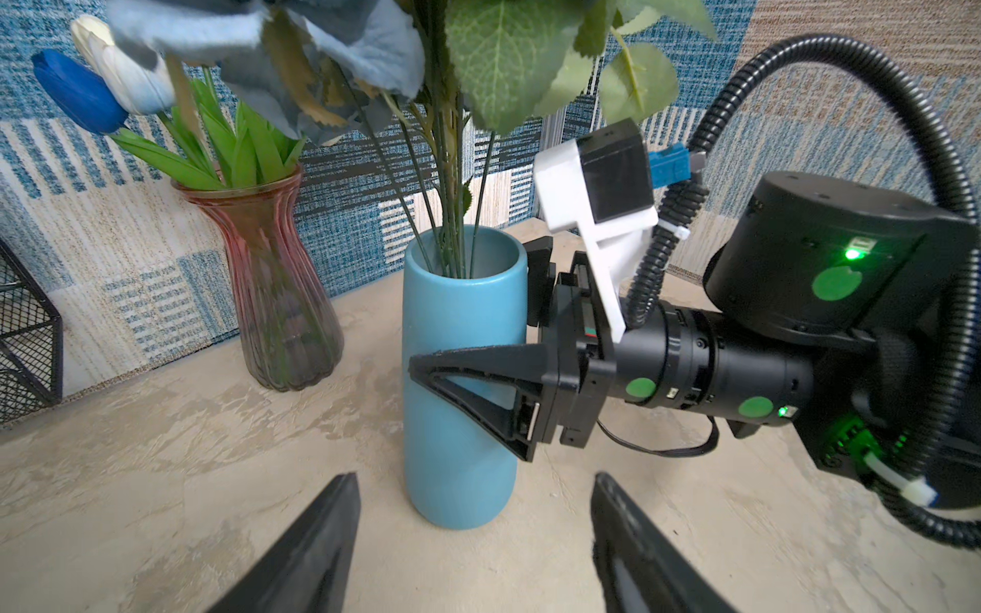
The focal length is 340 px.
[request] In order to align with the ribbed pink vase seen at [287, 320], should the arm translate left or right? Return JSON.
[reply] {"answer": "left"}
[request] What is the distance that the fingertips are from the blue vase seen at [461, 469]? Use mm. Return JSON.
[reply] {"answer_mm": 152}
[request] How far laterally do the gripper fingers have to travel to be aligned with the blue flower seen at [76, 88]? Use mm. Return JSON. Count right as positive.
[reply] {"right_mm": -239}
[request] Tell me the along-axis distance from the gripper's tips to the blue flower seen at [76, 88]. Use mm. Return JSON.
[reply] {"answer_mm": 183}
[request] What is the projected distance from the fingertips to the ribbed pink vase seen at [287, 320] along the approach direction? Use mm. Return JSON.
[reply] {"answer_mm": 241}
